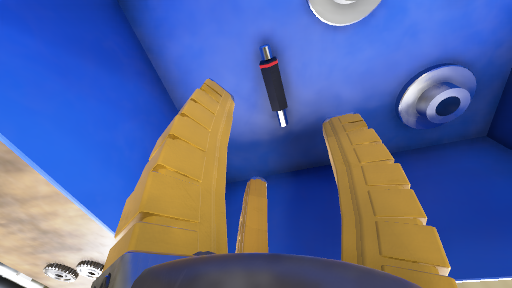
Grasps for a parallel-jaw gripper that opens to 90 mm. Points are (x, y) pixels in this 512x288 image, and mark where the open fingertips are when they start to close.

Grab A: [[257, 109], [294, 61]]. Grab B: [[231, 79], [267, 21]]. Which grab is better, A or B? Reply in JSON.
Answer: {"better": "A", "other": "slips"}

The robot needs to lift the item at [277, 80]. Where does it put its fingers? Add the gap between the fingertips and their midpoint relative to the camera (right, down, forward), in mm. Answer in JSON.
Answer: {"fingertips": [[258, 91], [292, 82]], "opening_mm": 42, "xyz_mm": [23, -69, 242]}

